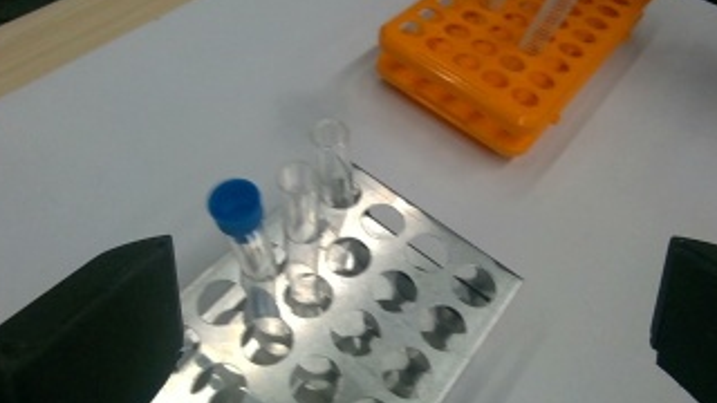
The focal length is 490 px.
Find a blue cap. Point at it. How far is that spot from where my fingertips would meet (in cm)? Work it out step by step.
Where the fingertips would meet: at (416, 247), depth ≈ 11.2 cm
Blue cap: at (234, 204), depth ≈ 14.8 cm
Forward = object depth − fingertip depth = 14.8 − 11.2 = 3.6 cm
Right of the fingertips ≈ -5.2 cm
Down from the fingertips ≈ -1.1 cm
Total distance = √(forward² + right² + down²) = √(3.6² + (-5.2)² + (-1.1)²) = 6.4 cm
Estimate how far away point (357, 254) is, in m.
0.200
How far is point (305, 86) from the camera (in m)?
0.353
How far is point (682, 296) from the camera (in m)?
0.080
